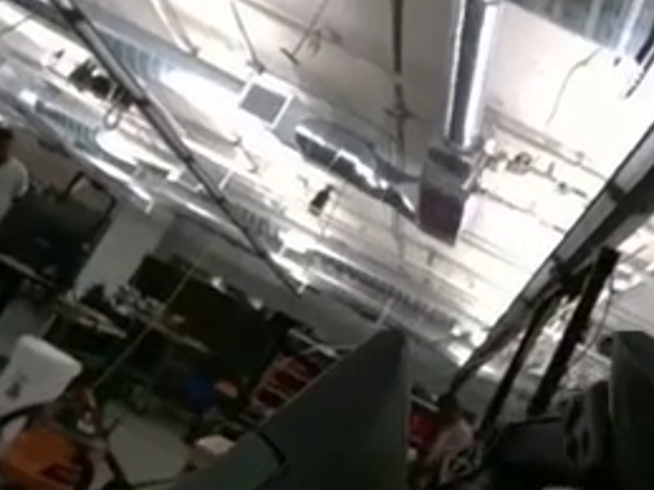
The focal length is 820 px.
Prompt: Where along the depth axis is the spot at (36,304), counting from the camera? (in m)
Response: 5.61 m

Prompt: Please tell me whether the spot at (576,26) or the spot at (385,193) is farther from the camera.
Response: the spot at (385,193)

Prompt: The spot at (220,349) — depth? (in m)
Response: 5.41 m

Prompt: Compare the spot at (185,180) with the spot at (342,483): which one is closer to the camera?
Response: the spot at (342,483)

Prompt: Find the distance between the spot at (23,46) and the camera. (in m)
Response: 5.81 m

